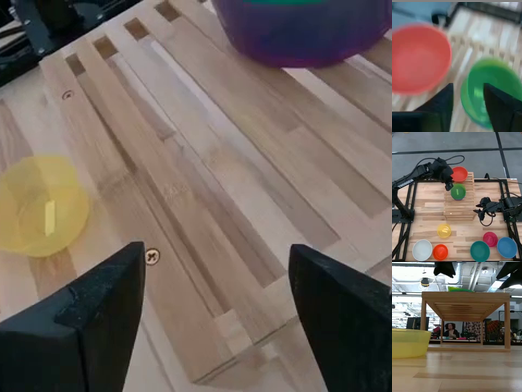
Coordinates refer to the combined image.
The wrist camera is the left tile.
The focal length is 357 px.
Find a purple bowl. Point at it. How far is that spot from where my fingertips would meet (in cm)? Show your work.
Where the fingertips would meet: pixel (223, 259), depth ≈ 10.9 cm
Purple bowl: pixel (308, 25), depth ≈ 16.7 cm
Ahead = object depth - fingertip depth = 16.7 - 10.9 = 5.8 cm
Right of the fingertips ≈ 4.6 cm
Down from the fingertips ≈ -10.0 cm
Distance = √(ahead² + right² + down²) = √(5.8² + 4.6² + (-10.0)²) = 12.4 cm
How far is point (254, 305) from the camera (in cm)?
14.5
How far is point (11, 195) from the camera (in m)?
0.420
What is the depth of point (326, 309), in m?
0.084
